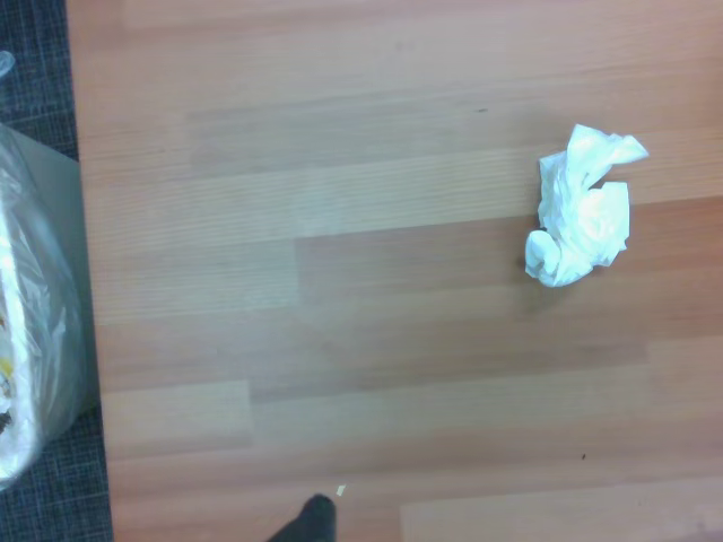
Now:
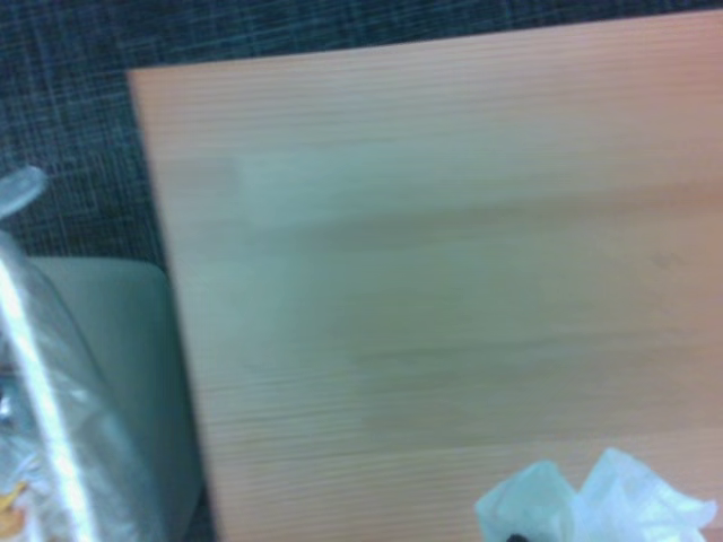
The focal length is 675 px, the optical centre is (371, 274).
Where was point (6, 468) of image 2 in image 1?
out of view
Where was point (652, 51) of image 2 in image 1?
out of view
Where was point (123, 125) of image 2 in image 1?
hidden
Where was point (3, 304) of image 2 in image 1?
out of view
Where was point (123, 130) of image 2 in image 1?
hidden
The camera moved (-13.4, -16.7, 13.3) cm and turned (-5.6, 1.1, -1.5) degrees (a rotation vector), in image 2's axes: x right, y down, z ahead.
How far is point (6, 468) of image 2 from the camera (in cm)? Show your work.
In image 1: out of view, so can't triangulate
Depth ≈ 37.6 cm
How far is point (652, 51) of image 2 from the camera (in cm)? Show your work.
In image 1: out of view, so can't triangulate
Depth ≈ 38.2 cm
